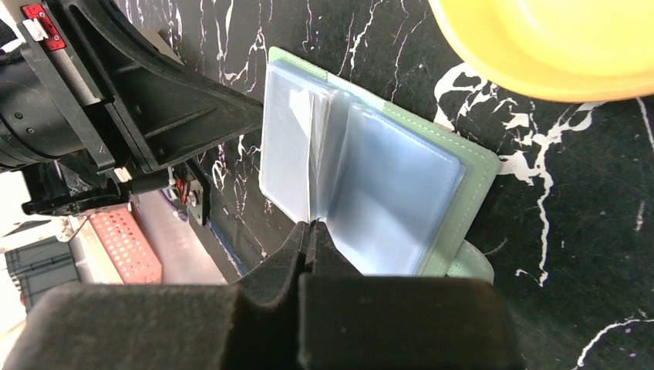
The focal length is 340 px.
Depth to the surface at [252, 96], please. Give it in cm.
approx. 25.4 cm
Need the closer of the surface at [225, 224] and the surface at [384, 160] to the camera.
the surface at [384, 160]
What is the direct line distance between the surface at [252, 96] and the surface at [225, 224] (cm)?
approx. 17.5 cm
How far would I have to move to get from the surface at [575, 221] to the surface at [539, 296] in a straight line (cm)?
approx. 3.5 cm
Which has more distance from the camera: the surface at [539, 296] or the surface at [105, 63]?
the surface at [105, 63]
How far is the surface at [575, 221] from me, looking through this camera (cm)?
approx. 11.3 cm
